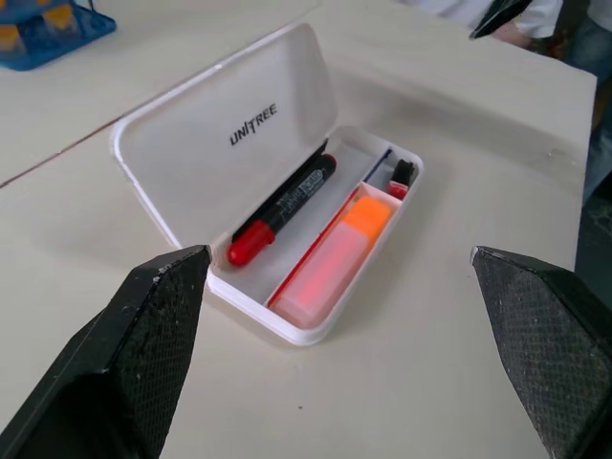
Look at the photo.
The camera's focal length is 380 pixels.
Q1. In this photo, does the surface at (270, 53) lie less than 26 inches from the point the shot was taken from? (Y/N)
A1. Y.

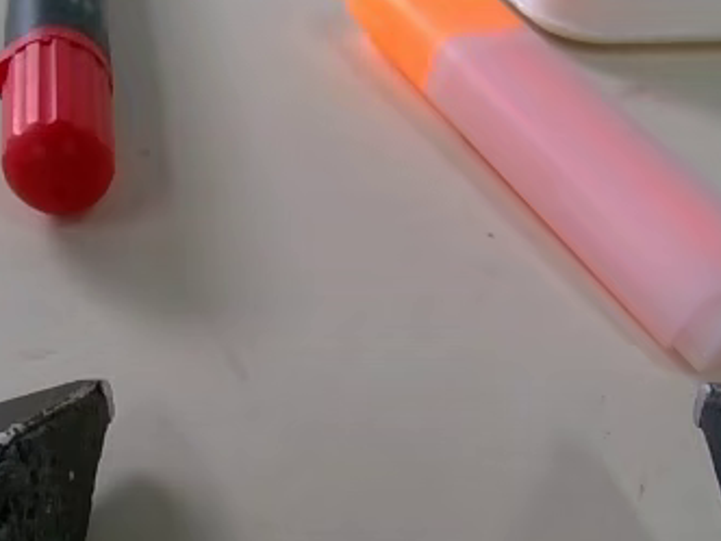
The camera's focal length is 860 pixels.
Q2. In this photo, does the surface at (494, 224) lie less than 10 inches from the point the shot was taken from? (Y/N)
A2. Y.

